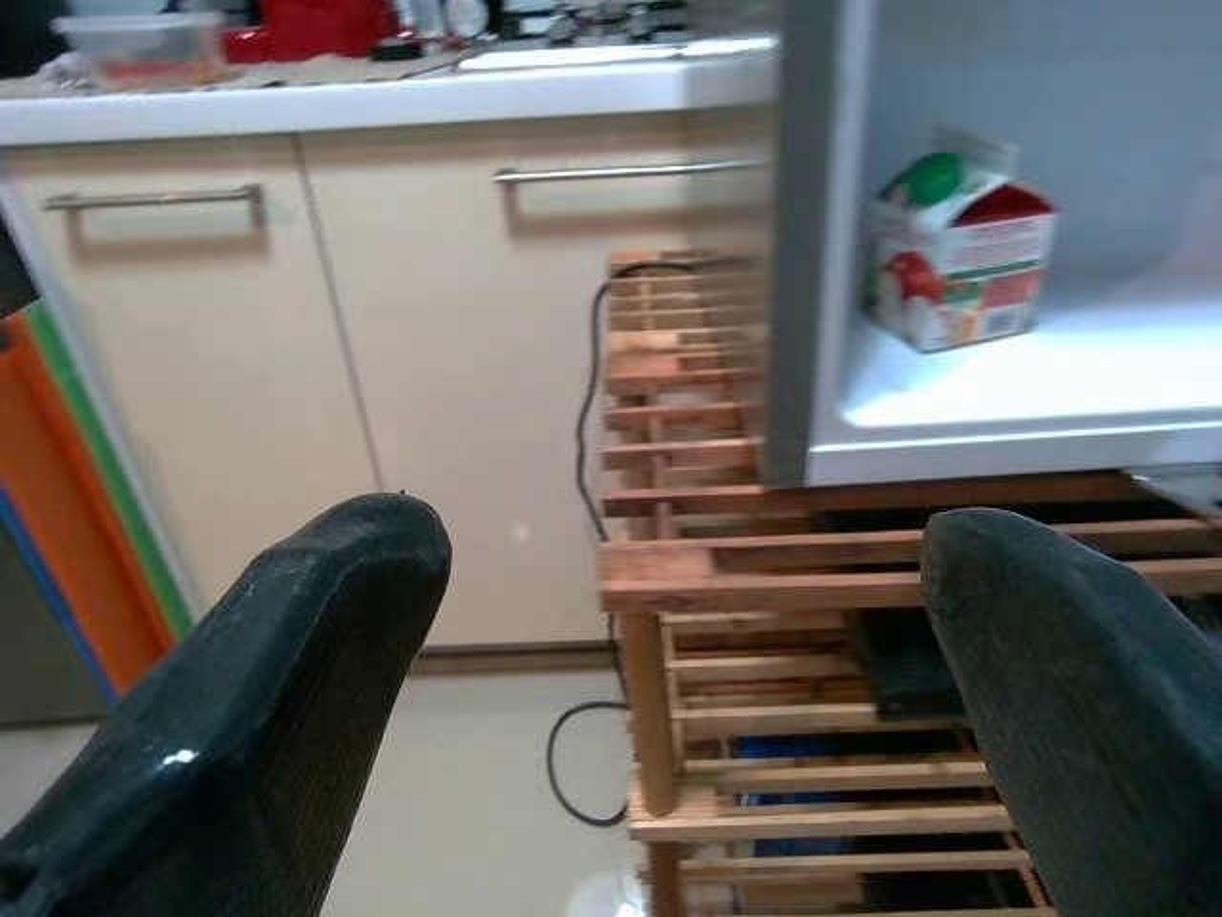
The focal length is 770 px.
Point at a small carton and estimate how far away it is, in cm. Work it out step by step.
Position in the image: (961, 230)
Edges: (955, 346), (969, 135)
Size in the image = sqrt((969 - 955)^2 + (346 - 135)^2) = 211 px
Actual size: about 11.2 cm
Distance = focal length * actual size / size in the image = 770 * 11.2 / 211 = 40.9 cm
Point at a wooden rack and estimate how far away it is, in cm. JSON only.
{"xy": [739, 581], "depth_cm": 34.5}
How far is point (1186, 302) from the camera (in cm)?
46.8
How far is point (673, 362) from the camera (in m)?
0.551
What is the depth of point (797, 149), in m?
0.310
